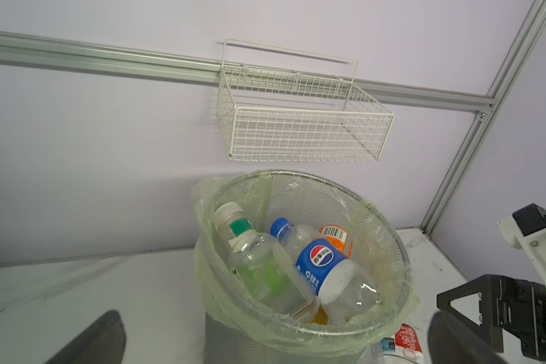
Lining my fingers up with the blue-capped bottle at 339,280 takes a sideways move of 0.064 meters to the right.
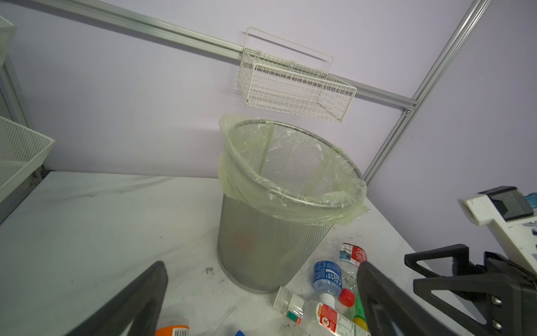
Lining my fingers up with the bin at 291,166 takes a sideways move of 0.073 meters to the right.
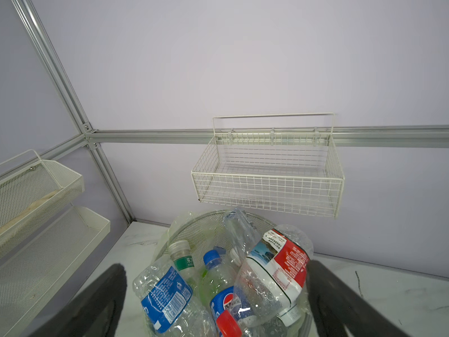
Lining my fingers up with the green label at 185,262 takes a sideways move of 0.052 meters to the left.
